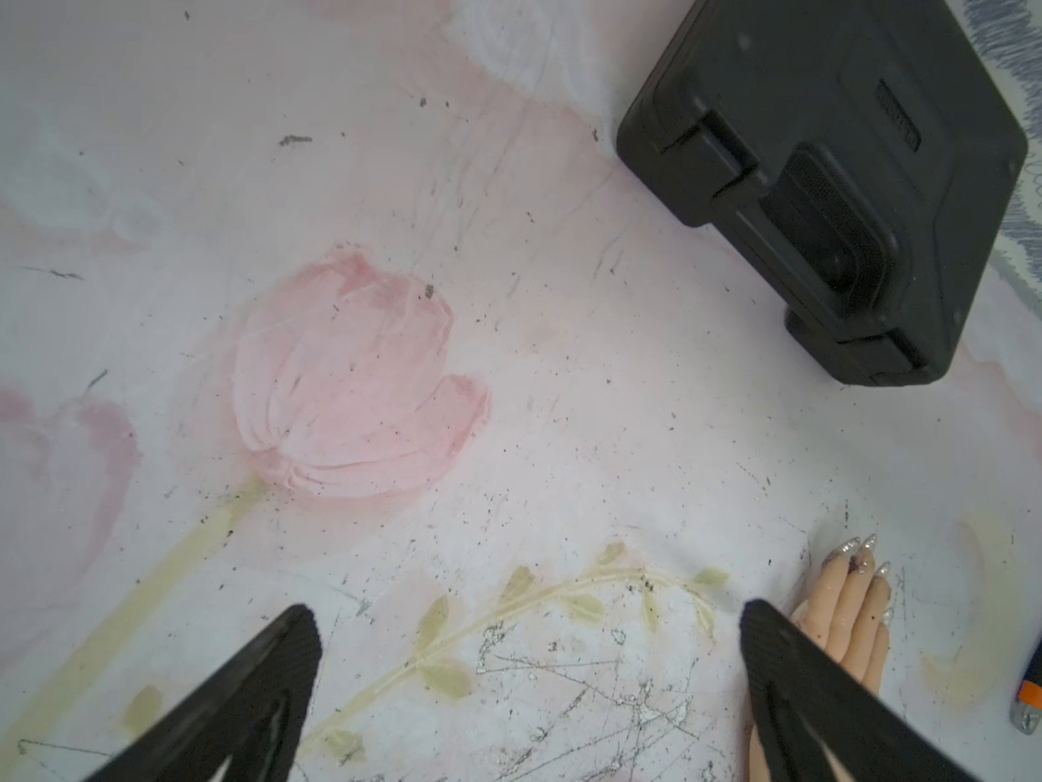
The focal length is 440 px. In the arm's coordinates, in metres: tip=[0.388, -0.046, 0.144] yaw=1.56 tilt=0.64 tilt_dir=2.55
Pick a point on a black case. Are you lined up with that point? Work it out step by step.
Black case: at (847, 182)
Where the gripper would land if lowered straight down: (431, 505)
Gap right in the picture ≈ 0.202 m
Gap up in the picture ≈ 0.154 m
Picture right, in the arm's axes = (cos(yaw), sin(yaw)) = (cos(1.56), sin(1.56)) = (0.011, 1.000)
Picture up, in the arm's axes = (-sin(yaw), cos(yaw)) = (-1.000, 0.011)
Move = gap right × picture right + gap up × picture up = 0.202 × (0.011, 1.000) + 0.154 × (-1.000, 0.011) = (-0.152, 0.204) m
Goal = tip + move = (0.388, -0.046) + (-0.152, 0.204) = (0.236, 0.158) m
Distance to move = √((-0.152)² + 0.204²) = 0.254 m
Lined up (within 0.02 m)? 0.254 ≥ 0.02, so no
